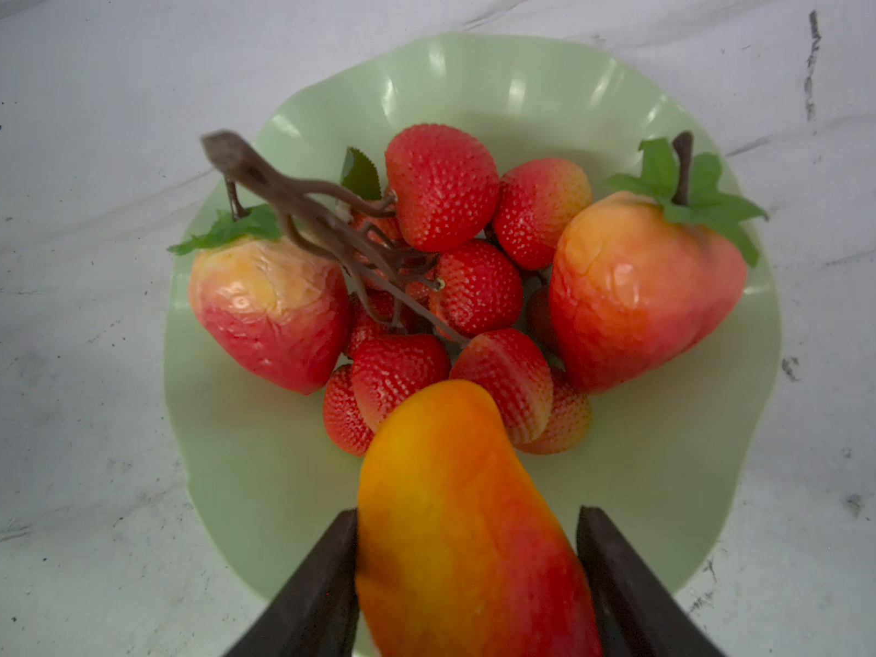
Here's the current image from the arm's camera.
jaws right of the fruit bowl @ (542, 97)?
Answer: No.
Imagine sliding the fruit bowl @ (542, 97) to where the strawberry @ (444, 181) is: how far left/right, up/down and forward/back does it go, by the camera's axes? Use inches. Use signs: + is left and up and forward.
Answer: (1.6, -2.0, -1.9)
